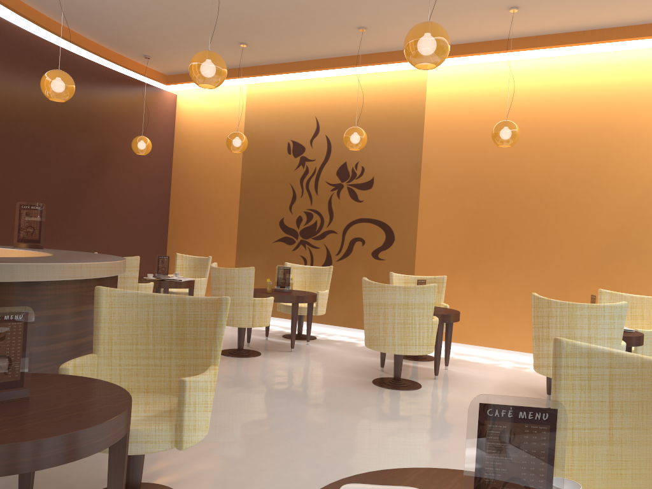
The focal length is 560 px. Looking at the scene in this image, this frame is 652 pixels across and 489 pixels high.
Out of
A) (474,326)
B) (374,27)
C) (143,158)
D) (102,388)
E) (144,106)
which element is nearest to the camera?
(102,388)

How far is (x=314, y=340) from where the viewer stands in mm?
7626

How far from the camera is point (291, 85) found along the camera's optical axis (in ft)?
29.4

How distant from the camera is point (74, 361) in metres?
2.70

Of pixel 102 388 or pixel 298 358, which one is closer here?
pixel 102 388

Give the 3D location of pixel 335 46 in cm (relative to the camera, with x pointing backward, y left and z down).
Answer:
(-768, -13, -269)

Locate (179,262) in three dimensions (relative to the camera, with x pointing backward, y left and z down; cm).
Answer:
(-899, 233, 28)

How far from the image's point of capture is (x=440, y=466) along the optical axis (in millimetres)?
3456

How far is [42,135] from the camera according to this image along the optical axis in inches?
300

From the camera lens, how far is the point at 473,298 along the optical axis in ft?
24.7

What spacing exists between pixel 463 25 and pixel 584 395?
5.60m

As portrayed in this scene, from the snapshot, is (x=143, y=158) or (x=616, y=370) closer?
(x=616, y=370)

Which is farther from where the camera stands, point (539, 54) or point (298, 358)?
point (539, 54)

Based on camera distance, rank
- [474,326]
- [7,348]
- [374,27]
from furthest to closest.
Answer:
1. [474,326]
2. [374,27]
3. [7,348]

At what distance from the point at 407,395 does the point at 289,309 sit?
2.84 m

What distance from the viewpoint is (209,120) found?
971 cm

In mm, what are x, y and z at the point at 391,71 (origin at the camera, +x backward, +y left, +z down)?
(-8175, -945, -2503)

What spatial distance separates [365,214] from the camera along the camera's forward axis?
27.2ft

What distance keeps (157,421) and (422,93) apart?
21.3ft

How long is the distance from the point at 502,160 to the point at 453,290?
6.03 ft

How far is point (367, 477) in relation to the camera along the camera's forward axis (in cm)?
155

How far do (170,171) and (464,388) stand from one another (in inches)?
263

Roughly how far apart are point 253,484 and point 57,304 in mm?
1551
